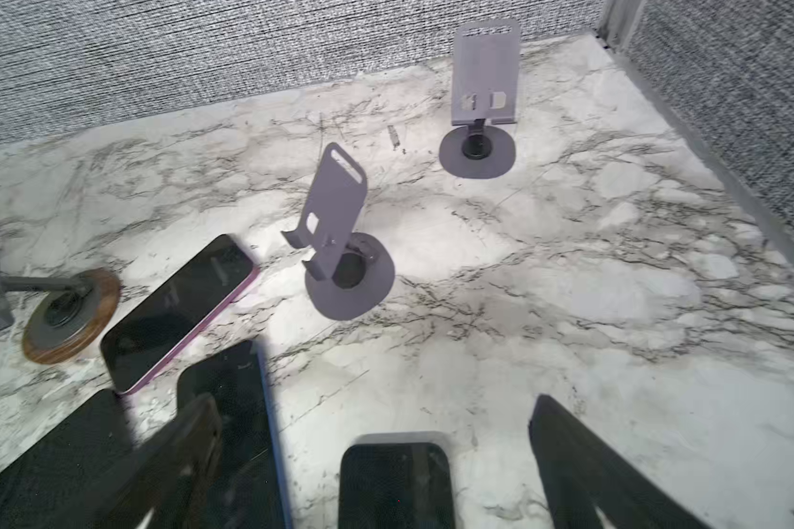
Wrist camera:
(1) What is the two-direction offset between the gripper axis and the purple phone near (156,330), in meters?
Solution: Left: 0.212 meters, down: 0.122 meters
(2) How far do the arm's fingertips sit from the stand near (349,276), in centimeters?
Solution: Approx. 20.4 centimeters
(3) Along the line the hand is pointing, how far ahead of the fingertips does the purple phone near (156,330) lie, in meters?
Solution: Approx. 0.169 meters
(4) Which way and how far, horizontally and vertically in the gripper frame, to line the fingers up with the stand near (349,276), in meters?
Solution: Left: 0.028 meters, down: 0.076 meters
